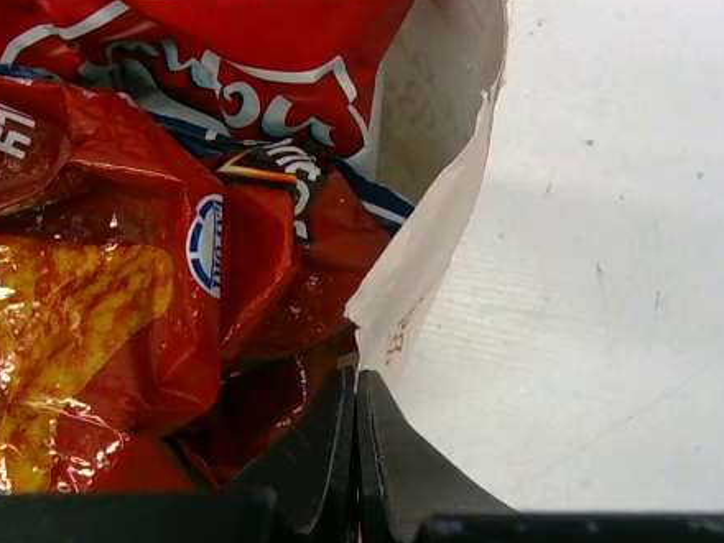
Q1. Depth of the surface at [522, 194] from the viewer? Report lengths in m. Leave out the unit.
A1. 0.41

Q2. What's the straight distance from the surface at [157, 125] over to the surface at [522, 194]? Report lengths in m. Leave out the unit.
A2. 0.30

Q3. Checking: how far is the red-orange chips bag at [35, 313] from my camera right now? Report lengths in m. Leave out the unit.
A3. 0.14

Q4. Estimate the distance that separates the red-orange chips bag at [35, 313] and the surface at [346, 7]. Report lengths in m. Leave out the unit.
A4. 0.10

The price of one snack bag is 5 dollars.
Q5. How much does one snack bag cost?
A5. One snack bag costs 5 dollars.

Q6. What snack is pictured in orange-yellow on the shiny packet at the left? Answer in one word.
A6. Chip

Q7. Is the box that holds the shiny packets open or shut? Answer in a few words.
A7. It is open

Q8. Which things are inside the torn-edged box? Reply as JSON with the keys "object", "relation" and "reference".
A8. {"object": "red snack bags", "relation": "in", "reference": "box"}

